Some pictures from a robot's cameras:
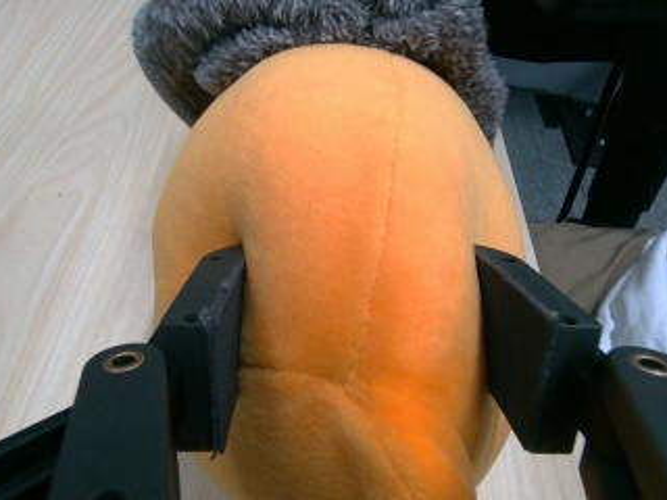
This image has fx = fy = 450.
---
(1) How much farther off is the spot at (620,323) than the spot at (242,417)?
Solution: 20.5 centimetres.
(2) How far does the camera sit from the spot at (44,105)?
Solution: 26.9 centimetres.
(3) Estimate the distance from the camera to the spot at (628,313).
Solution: 29.1 centimetres.
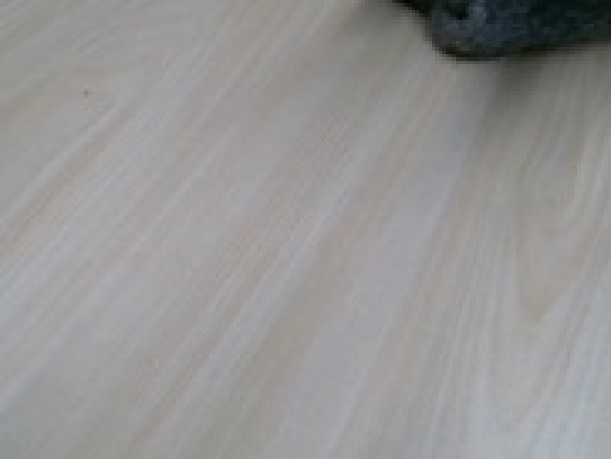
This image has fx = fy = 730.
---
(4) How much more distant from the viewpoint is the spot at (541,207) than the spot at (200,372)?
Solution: 6.6 centimetres.
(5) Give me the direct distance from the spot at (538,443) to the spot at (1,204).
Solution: 17.0 centimetres.
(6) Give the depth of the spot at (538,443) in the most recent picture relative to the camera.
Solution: 19.6 centimetres.
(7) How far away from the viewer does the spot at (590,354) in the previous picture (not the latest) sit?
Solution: 7.0 centimetres.
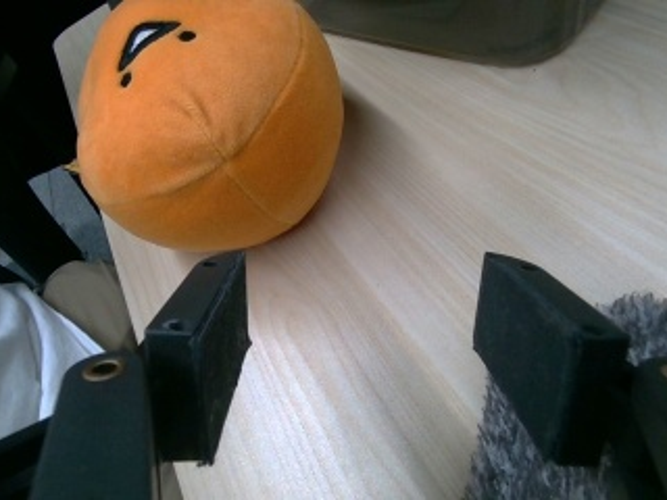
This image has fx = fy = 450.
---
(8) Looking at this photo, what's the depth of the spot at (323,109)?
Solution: 17.7 centimetres.
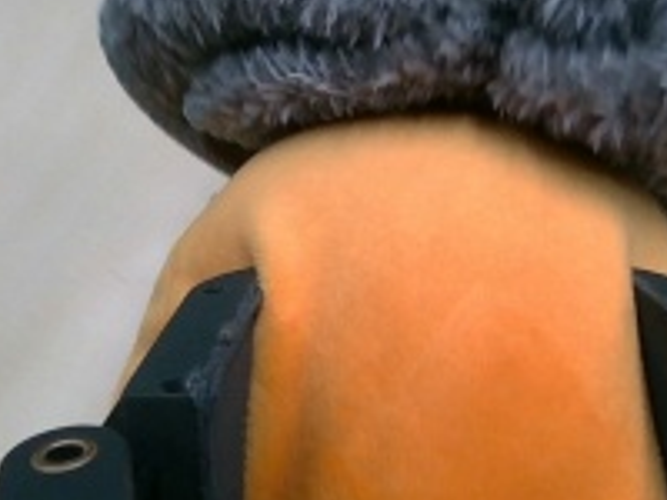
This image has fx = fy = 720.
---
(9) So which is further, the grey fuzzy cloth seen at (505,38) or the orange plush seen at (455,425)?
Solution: The grey fuzzy cloth.
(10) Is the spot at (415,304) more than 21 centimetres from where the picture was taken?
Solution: No.
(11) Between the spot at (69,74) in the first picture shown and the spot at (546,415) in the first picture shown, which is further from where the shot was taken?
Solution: The spot at (69,74) in the first picture shown.
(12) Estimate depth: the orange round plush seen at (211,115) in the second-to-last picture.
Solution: 15.0 centimetres.
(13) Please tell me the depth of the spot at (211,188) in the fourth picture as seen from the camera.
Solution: 27.8 centimetres.
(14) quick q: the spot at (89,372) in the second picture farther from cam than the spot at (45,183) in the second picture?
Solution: No.
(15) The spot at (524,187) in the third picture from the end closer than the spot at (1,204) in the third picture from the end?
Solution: No.
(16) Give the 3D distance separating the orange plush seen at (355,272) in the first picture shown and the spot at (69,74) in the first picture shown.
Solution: 29.9 centimetres.
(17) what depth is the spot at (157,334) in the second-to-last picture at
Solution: 6.9 centimetres.
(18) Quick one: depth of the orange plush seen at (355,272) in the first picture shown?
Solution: 8.4 centimetres.
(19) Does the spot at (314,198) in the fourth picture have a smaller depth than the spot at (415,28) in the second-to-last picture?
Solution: Yes.
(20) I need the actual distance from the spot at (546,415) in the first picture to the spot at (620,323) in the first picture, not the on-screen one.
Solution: 26.4 centimetres.
